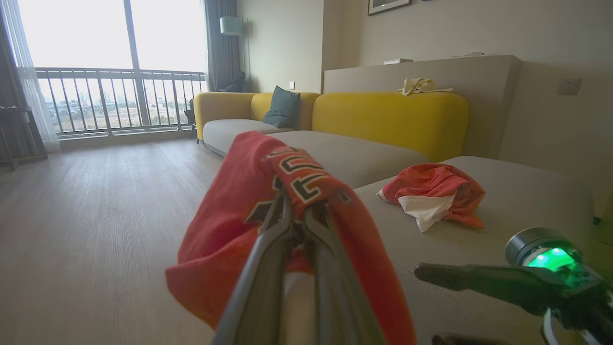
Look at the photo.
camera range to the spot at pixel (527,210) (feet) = 2
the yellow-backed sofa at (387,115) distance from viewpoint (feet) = 5
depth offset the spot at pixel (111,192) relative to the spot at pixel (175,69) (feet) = -6
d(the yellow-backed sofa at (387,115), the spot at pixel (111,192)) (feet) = 6
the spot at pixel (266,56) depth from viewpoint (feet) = 10
